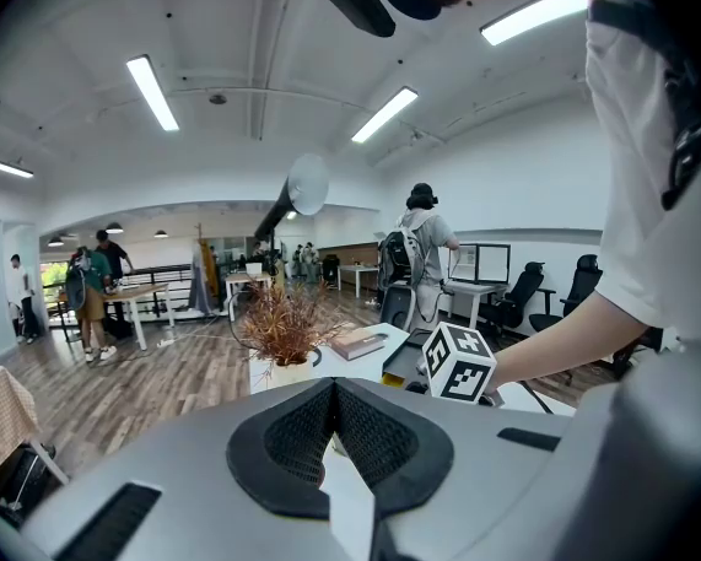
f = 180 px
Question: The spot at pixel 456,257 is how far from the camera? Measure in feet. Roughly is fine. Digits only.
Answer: 8

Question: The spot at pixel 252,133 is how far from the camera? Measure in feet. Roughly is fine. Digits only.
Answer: 8

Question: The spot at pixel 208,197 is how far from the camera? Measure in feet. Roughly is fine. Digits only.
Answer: 8

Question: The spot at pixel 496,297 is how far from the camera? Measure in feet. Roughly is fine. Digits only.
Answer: 7

